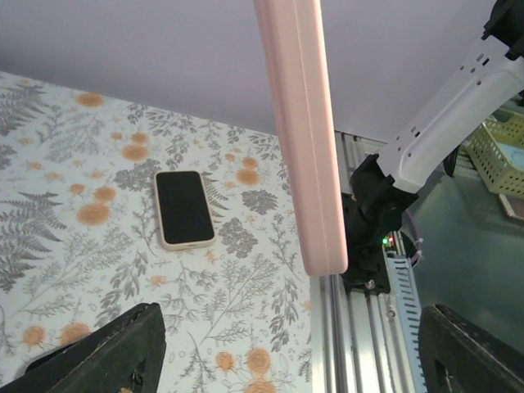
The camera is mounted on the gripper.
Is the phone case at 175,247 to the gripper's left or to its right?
left
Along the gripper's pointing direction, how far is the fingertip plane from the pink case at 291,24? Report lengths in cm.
1 centimetre
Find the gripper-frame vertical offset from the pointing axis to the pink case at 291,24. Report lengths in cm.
up by 7 centimetres
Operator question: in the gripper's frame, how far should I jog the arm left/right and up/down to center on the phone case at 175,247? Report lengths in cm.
left by 16 centimetres; down by 20 centimetres
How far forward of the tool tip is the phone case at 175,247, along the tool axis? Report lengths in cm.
34 centimetres
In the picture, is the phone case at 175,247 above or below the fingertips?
above
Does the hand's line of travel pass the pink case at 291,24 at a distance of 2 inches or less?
no
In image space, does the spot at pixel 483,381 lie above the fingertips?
no
